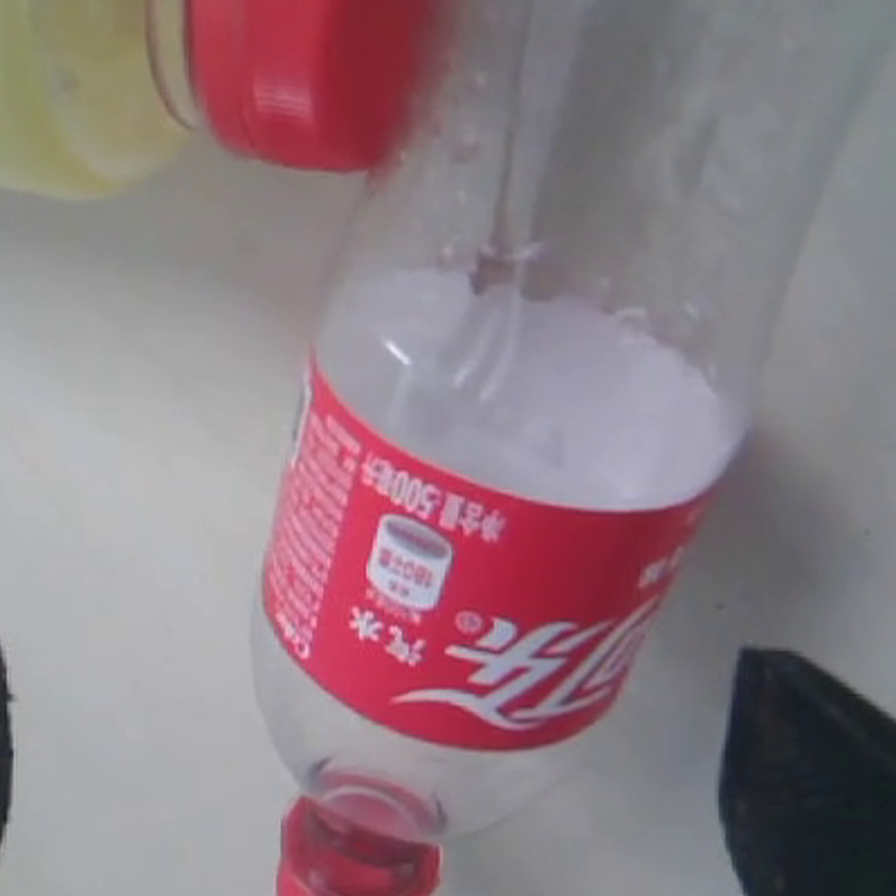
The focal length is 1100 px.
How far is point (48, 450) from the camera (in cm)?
24.7
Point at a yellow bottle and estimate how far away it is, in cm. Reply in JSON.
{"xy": [25, 64], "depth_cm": 13.5}
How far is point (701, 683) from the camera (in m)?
0.21
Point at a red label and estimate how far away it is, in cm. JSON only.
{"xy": [470, 614], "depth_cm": 14.1}
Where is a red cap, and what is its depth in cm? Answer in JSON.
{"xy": [311, 30], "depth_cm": 12.9}
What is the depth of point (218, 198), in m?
0.20
